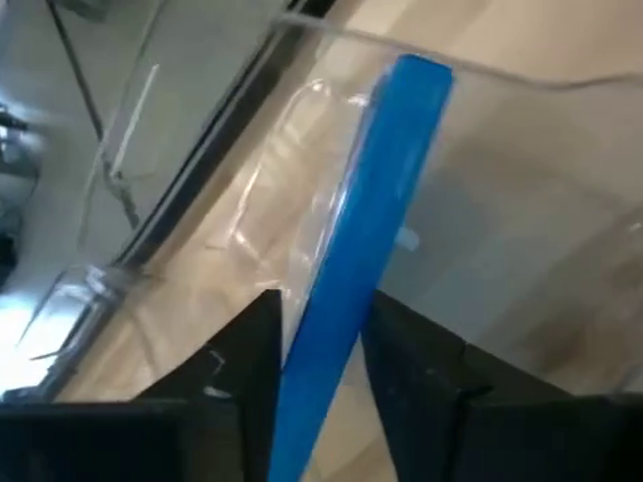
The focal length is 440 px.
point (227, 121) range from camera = 33.5 cm
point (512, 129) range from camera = 22.5 cm
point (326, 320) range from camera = 9.9 cm
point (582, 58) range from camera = 21.0 cm
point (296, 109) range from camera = 30.7 cm
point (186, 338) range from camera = 36.2 cm
